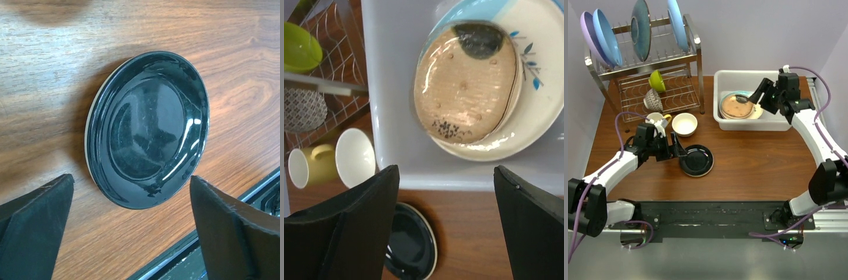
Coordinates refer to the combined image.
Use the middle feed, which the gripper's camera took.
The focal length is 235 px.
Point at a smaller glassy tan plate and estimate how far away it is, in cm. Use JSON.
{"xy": [466, 93], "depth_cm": 29.4}
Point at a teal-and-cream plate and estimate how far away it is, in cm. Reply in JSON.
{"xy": [546, 72], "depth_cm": 24.6}
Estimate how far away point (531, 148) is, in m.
0.318
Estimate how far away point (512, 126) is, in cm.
26.5
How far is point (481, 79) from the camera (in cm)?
28.4
